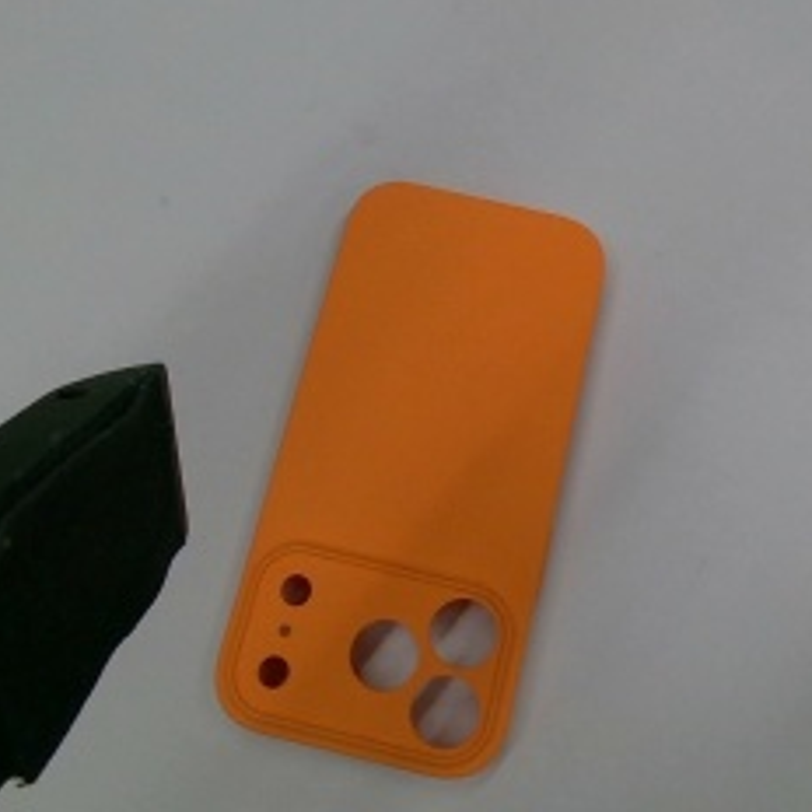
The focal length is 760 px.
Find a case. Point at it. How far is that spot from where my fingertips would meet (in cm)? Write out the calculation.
Where the fingertips would meet: pixel (569, 435), depth ≈ 11.2 cm
Case: pixel (551, 453), depth ≈ 20.2 cm
Forward = object depth - fingertip depth = 20.2 - 11.2 = 9.0 cm
Right of the fingertips ≈ 0.4 cm
Down from the fingertips ≈ 1.0 cm
Total distance = √(forward² + right² + down²) = √(9.0² + 0.4² + 1.0²) = 9.1 cm
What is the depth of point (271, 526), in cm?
19.5
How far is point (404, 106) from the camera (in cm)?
23.7
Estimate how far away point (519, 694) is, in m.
0.198
